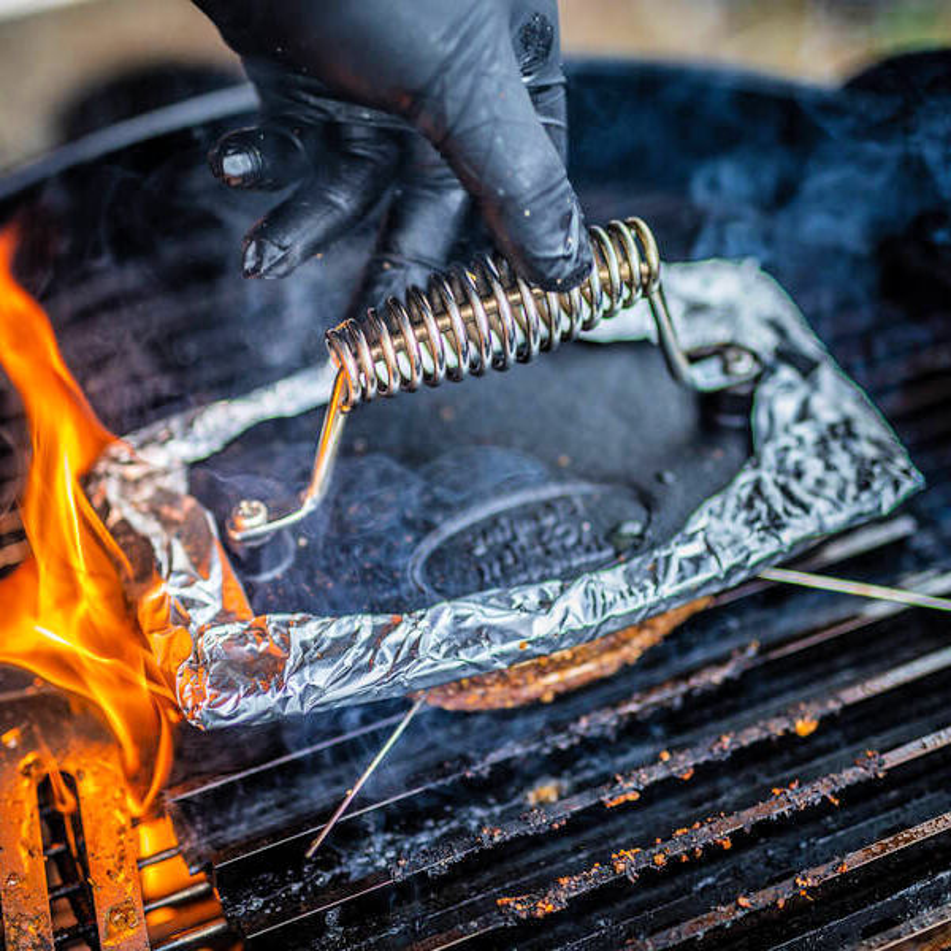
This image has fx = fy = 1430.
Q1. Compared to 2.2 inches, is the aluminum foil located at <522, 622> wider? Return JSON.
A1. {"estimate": true}

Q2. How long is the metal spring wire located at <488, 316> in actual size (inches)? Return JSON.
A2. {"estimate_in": 3.5}

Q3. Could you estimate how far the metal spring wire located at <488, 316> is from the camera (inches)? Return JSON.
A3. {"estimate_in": 14.9}

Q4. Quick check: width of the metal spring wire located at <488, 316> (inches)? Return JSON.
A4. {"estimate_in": 1.1}

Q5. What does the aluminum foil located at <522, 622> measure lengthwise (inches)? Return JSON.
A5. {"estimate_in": 8.4}

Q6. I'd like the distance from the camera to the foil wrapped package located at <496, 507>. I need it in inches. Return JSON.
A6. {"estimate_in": 16.6}

